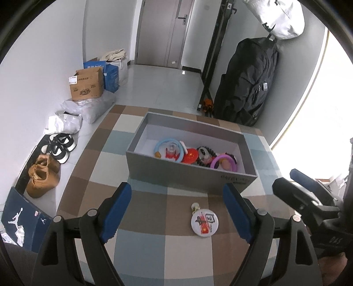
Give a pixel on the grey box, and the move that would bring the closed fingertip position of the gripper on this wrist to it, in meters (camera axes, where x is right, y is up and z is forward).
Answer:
(190,176), offset (0.019, 0.000, 0.046)

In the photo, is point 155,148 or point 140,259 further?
point 155,148

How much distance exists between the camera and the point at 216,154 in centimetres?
26.7

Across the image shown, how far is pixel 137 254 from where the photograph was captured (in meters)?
0.129

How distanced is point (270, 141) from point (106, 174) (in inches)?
21.19

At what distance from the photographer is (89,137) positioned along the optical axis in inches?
30.91

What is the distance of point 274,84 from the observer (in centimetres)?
39.5

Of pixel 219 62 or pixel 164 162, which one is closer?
pixel 164 162

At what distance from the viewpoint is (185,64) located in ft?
6.907

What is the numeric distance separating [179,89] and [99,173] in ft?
4.980

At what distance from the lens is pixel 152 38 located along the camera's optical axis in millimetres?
1729

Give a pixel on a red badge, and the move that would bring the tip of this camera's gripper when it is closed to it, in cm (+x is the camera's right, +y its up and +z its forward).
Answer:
[190, 156], offset (2.5, 2.5, 10.0)

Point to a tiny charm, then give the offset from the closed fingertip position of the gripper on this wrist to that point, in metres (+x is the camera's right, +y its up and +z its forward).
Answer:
(195,207), offset (0.028, -0.047, 0.051)

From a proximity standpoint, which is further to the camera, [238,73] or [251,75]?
[238,73]

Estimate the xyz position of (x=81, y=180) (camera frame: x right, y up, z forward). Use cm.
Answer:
(-15.5, -4.8, 17.9)

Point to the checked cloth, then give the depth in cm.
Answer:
[141, 222], 16.1 cm

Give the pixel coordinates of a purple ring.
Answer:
(224, 162)

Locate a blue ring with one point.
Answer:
[169,147]

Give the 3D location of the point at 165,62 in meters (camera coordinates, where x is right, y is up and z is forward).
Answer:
(-0.194, 1.583, 2.089)

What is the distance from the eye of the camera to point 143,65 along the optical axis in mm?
2044

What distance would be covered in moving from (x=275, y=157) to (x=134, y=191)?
0.569m

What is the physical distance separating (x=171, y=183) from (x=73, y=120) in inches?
37.94

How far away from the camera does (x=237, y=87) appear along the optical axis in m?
0.450
